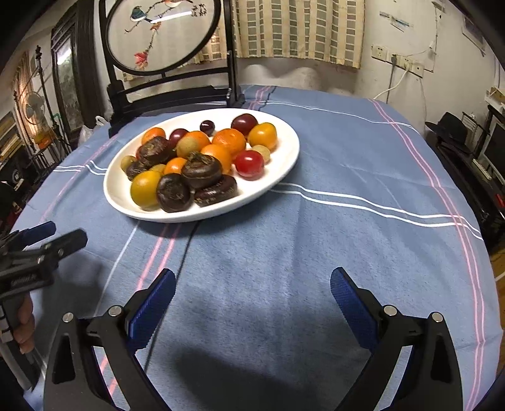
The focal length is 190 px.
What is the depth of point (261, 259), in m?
0.155
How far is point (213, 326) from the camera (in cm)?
11.9
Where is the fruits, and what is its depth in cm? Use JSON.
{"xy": [196, 158], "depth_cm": 16.2}
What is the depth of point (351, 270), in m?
0.142
